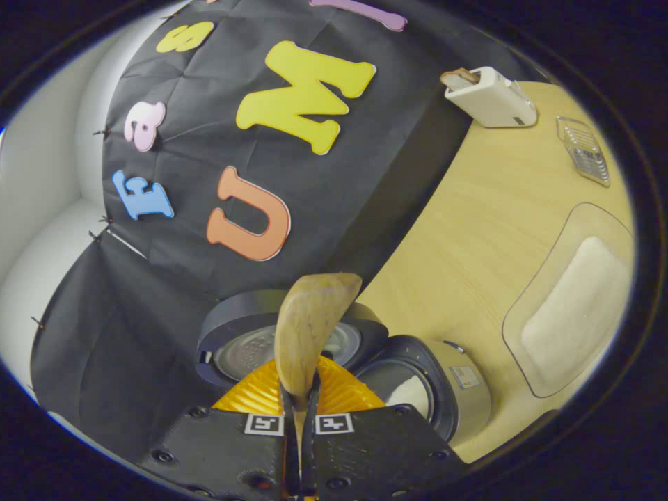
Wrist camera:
Could you estimate how far the point at (489, 298) is from the camera in mm? Answer: Approximately 344 mm.
How long would a straight line from the point at (291, 300) to the point at (489, 298) be in mm? Answer: Close to 404 mm.
Is the point at (409, 323) farther from the camera than the point at (213, 158), or is it the other way around? Answer: The point at (213, 158) sits farther back.
Distance from the point at (460, 220) to the point at (409, 323) in mm? Answer: approx 314 mm
By what amount is the point at (460, 220) deeper than the point at (291, 300) in mm? Answer: Around 414 mm, I think.
